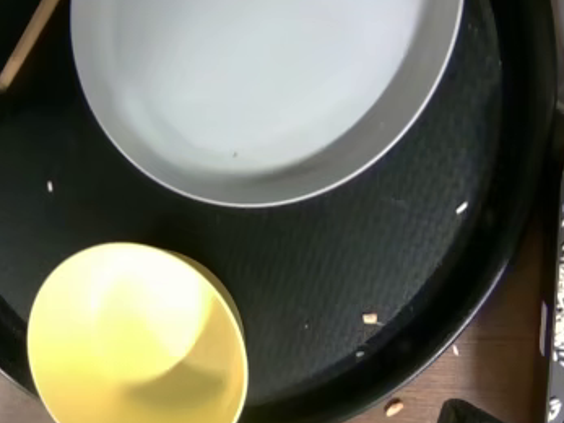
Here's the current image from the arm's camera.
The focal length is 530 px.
<question>Which is farther from the spot the photo was taken from, the spot at pixel column 546, row 85 or the spot at pixel column 273, row 422?</question>
<answer>The spot at pixel column 273, row 422.</answer>
<question>Q: distance between the spot at pixel column 364, row 117 and the spot at pixel column 546, row 85?</question>
<answer>Around 3.0 inches.</answer>
<question>I'd like to know the distance between the spot at pixel column 324, row 337 and the spot at pixel column 151, row 290.</question>
<answer>Around 3.9 inches.</answer>
<question>What's the z-distance of the spot at pixel column 324, row 337 from the camera?</question>
<answer>Around 11.4 inches.</answer>
<question>From the camera, how far is the spot at pixel column 151, row 290?</question>
<answer>Around 11.7 inches.</answer>
